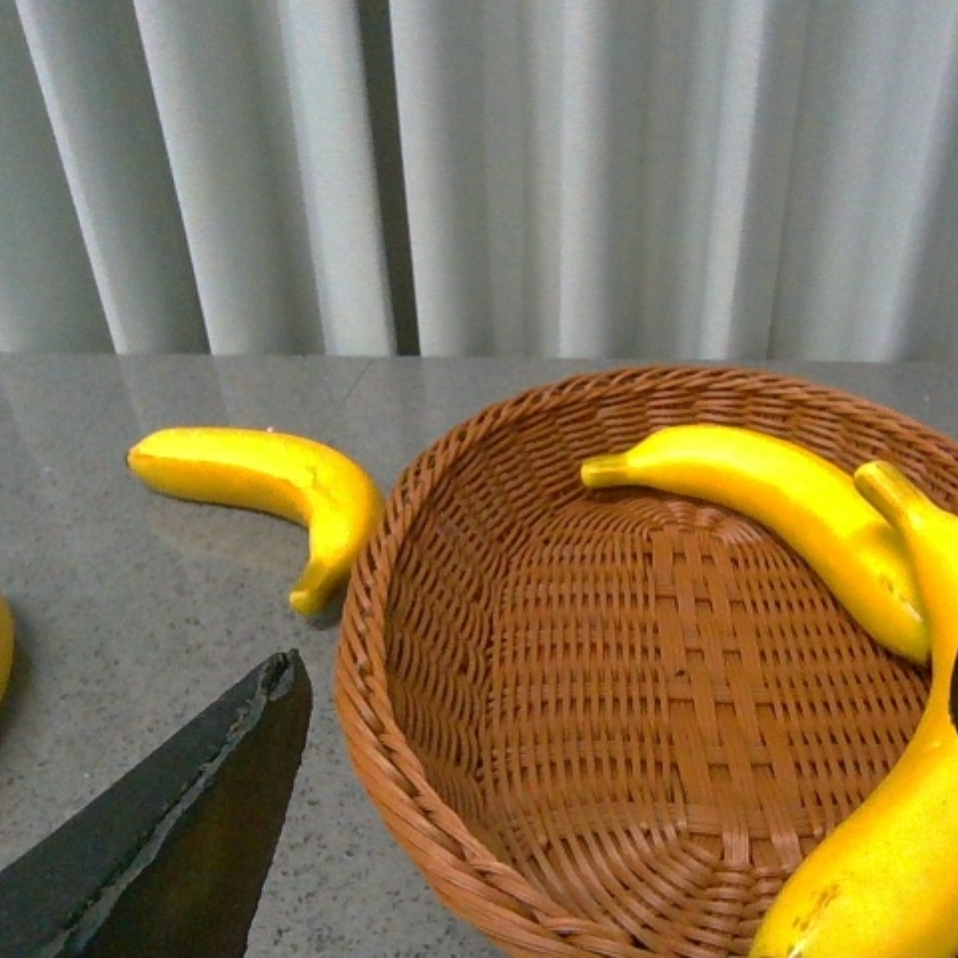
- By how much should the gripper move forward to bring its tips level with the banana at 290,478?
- About 268 mm
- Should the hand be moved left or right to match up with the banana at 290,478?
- Left
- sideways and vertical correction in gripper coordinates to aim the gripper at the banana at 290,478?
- Left 134 mm / down 123 mm
